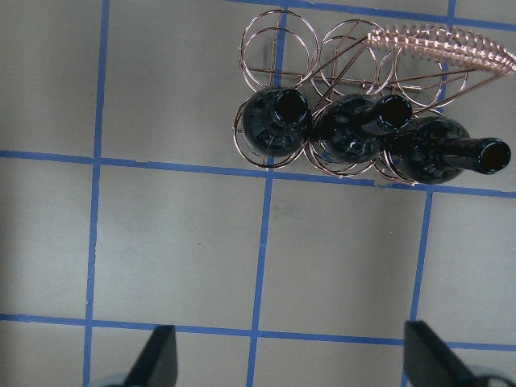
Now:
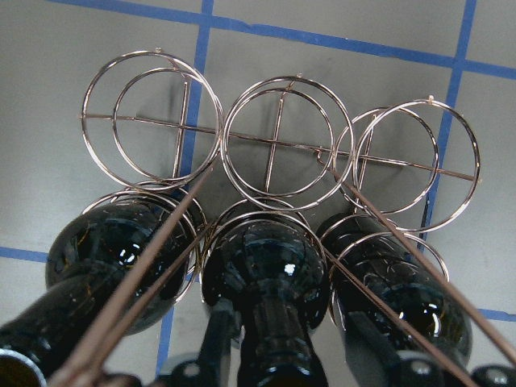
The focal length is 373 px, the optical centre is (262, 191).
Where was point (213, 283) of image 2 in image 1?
[329, 126]
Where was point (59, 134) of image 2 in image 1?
[192, 82]
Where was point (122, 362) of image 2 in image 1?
[236, 241]
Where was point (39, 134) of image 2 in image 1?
[180, 83]
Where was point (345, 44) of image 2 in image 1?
[375, 12]
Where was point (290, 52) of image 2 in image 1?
[340, 20]
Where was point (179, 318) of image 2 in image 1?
[274, 205]
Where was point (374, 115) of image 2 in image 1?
[397, 57]
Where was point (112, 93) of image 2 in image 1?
[226, 53]
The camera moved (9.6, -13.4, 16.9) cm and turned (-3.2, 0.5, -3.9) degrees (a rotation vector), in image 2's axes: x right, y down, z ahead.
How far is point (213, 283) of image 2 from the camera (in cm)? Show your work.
Same point in image 1: (329, 126)
Lens distortion: small
With the camera's turn undone = (329, 126) rotated by (3.2, -0.5, 3.9) degrees = (331, 109)
Disparity in y = 109 - 283 = -174 px
Pixels from centre = 109 - 191 = -82 px
Depth = (focal length · move down - pixels from centre · move ahead) / disparity = (373 · (-13.4) - (-82) · 16.9) / (-174) = (-4998.2 - (-1385.8)) / (-174) = -3612.4 / (-174) = 20.8 cm
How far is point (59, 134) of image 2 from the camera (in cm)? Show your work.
Same point in image 1: (192, 82)
Lens distortion: small
With the camera's turn undone = (192, 82) rotated by (3.2, -0.5, 3.9) degrees = (196, 54)
Disparity in x = 196 - 59 = 137 px
Pixels from centre = 196 - 262 = -66 px
Depth = (focal length · move right - pixels from centre · move ahead) / disparity = (373 · 9.6 - (-66) · 16.9) / 137 = (3580.8 - (-1115.4)) / 137 = 4696.2 / 137 = 34.3 cm
